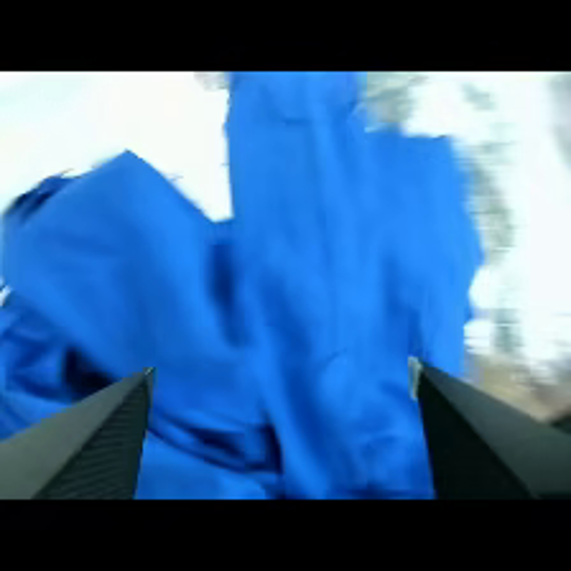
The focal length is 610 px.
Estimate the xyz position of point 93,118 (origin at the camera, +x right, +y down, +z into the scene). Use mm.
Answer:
(-117, -120, 414)

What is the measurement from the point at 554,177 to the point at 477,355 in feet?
0.528

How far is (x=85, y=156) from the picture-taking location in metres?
0.409

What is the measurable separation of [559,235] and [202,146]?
0.952 ft

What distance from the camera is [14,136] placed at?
15.28 inches

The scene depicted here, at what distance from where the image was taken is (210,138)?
0.425m

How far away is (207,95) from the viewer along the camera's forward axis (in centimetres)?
43.2

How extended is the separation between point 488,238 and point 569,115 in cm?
13.1

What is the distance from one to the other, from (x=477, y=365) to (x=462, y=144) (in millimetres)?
171

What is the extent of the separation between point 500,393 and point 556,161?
0.193 meters

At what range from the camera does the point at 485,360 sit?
0.460m

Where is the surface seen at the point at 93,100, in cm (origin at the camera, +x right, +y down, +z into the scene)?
(-11.7, -13.2, 41.3)

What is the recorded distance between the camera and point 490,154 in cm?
47.8

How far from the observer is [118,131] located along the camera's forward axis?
41.7 centimetres

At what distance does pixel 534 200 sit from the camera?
19.06 inches

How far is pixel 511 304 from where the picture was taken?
1.544 feet

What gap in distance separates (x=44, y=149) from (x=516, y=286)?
35.7 centimetres

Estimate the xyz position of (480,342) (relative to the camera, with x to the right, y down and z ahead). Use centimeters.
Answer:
(16.1, 3.6, 46.1)
